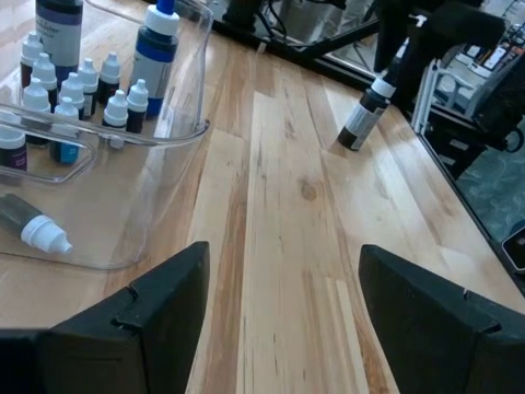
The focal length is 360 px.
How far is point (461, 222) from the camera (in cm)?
44.9
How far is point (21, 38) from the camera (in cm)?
37.4
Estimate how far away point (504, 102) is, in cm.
79.6
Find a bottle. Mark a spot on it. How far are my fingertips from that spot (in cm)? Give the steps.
Where the fingertips would meet: pixel (292, 262), depth ≈ 11.0 cm
Bottle: pixel (155, 43), depth ≈ 30.0 cm
Ahead = object depth − fingertip depth = 30.0 − 11.0 = 19.0 cm
Right of the fingertips ≈ -9.9 cm
Down from the fingertips ≈ -15.3 cm
Total distance = √(ahead² + right² + down²) = √(19.0² + (-9.9)² + (-15.3)²) = 26.3 cm
